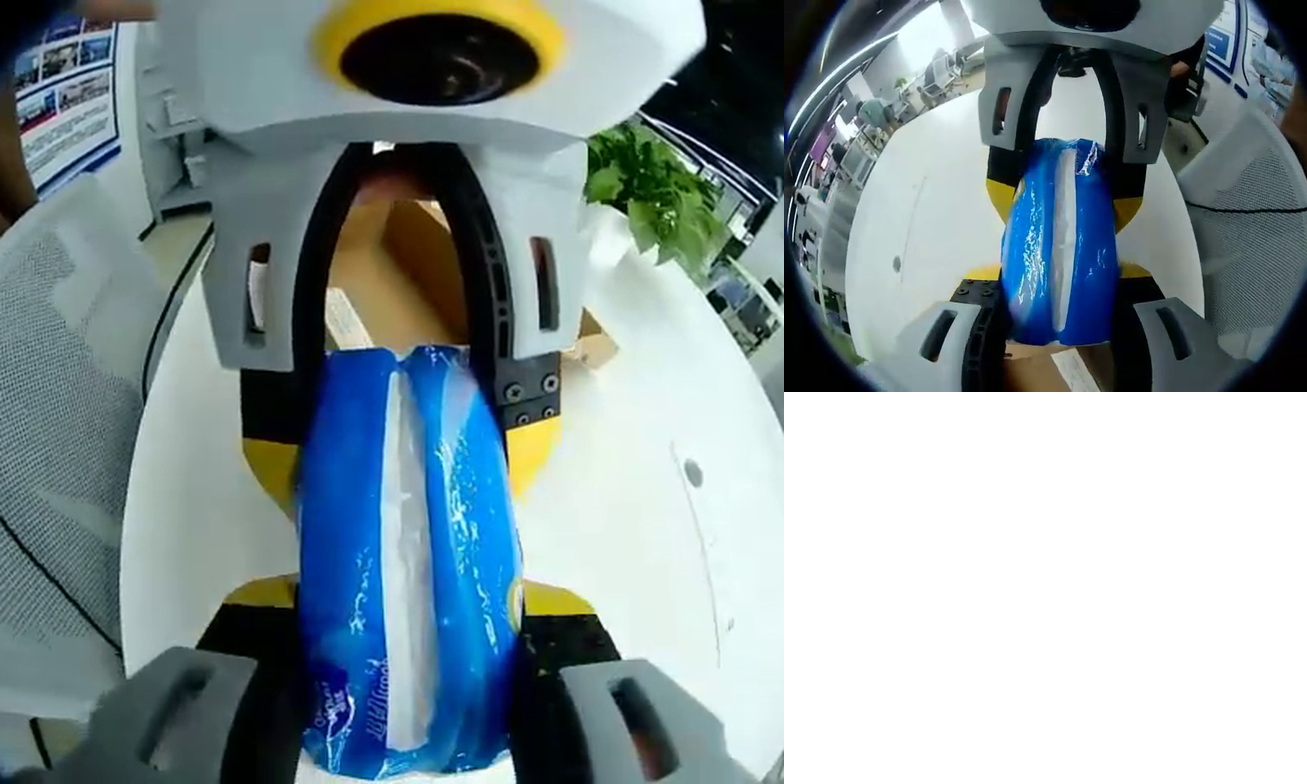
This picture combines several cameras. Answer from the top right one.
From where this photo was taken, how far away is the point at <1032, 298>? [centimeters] Approx. 6.6 cm
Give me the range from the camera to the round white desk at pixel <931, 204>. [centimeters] Approx. 31.5 cm
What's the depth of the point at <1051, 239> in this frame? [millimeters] Approx. 81 mm
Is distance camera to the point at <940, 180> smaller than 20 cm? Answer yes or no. No
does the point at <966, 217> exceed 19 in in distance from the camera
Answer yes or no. No
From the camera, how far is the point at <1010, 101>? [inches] Approx. 3.0 in
